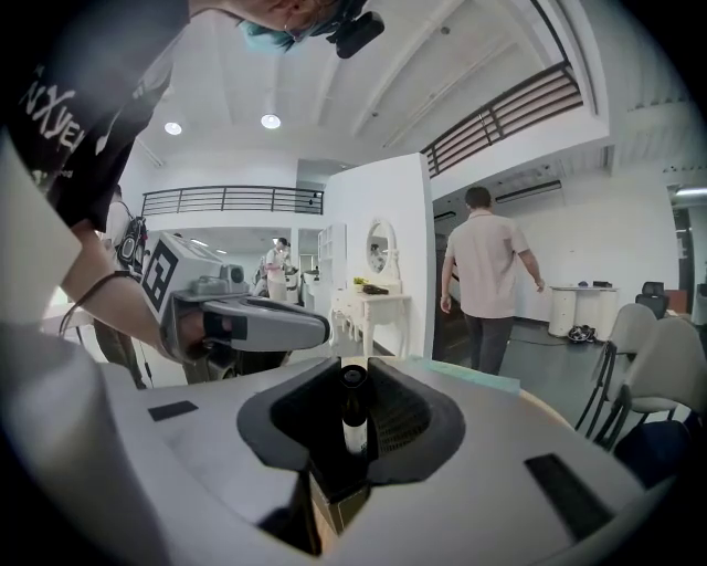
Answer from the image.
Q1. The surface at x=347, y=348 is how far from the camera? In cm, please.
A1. 213

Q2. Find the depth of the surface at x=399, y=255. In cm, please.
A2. 156

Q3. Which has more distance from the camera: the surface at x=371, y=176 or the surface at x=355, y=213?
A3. surface at x=355, y=213

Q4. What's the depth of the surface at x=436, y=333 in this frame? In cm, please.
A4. 133

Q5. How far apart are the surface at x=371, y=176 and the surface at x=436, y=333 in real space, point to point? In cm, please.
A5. 205

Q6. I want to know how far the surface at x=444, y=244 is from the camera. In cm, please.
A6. 132

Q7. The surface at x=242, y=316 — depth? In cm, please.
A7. 11

